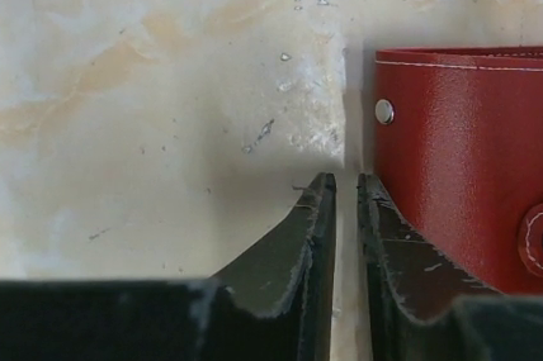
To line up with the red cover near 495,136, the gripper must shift right.
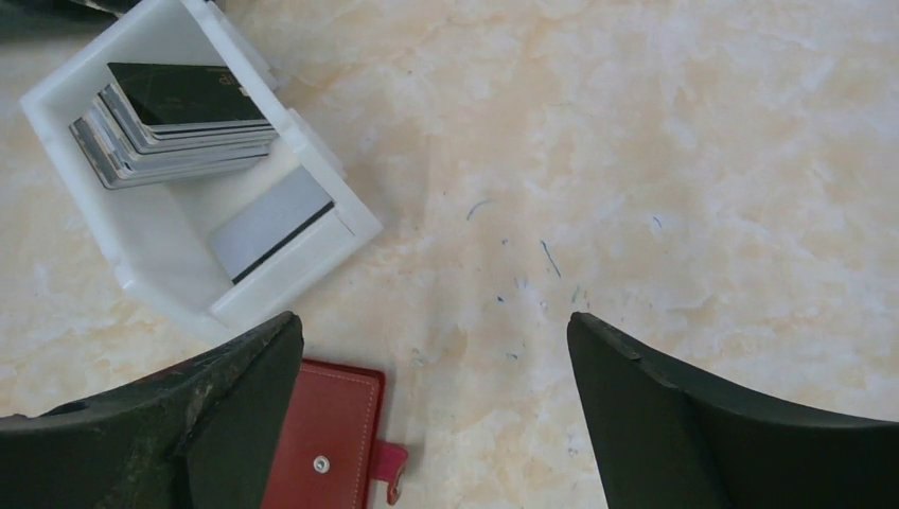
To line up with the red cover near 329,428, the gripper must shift left.
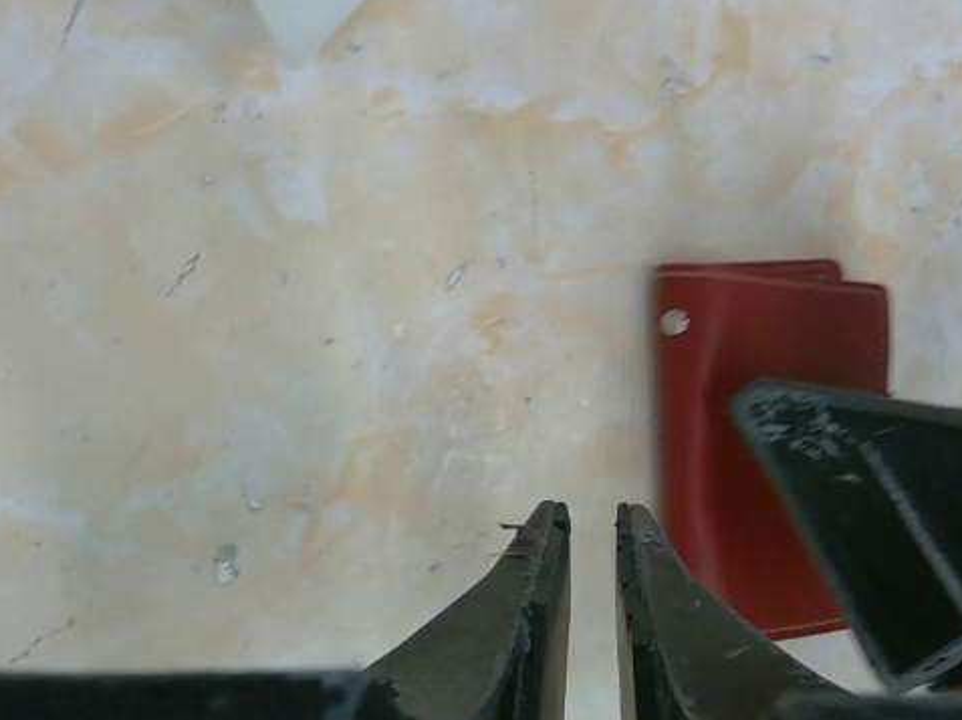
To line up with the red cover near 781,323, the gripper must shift right.
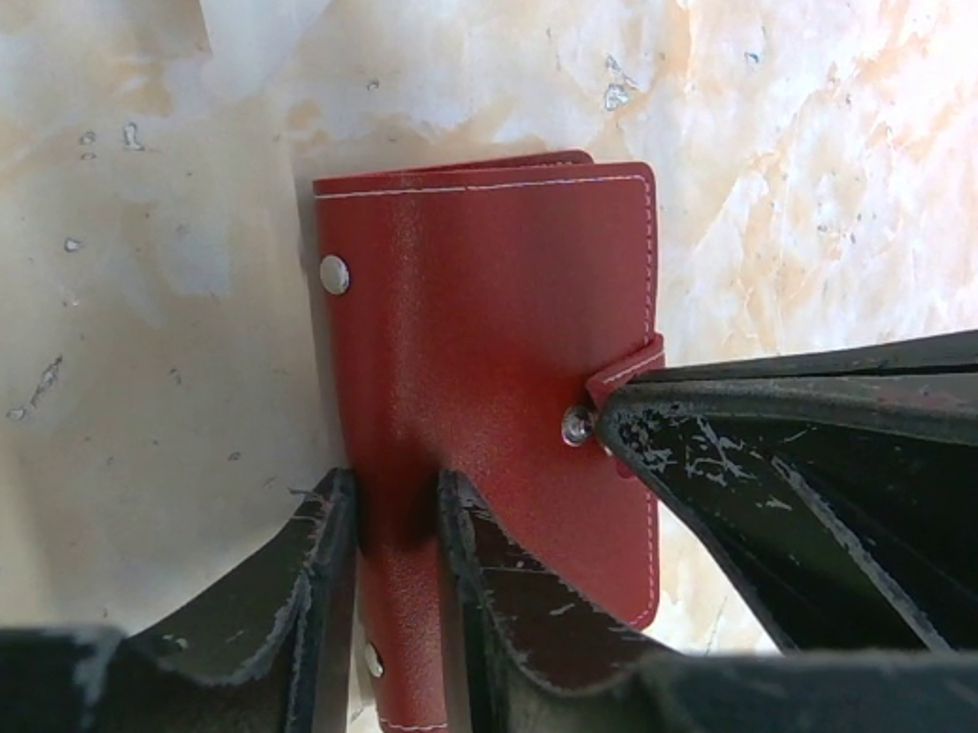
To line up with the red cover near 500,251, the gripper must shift right.
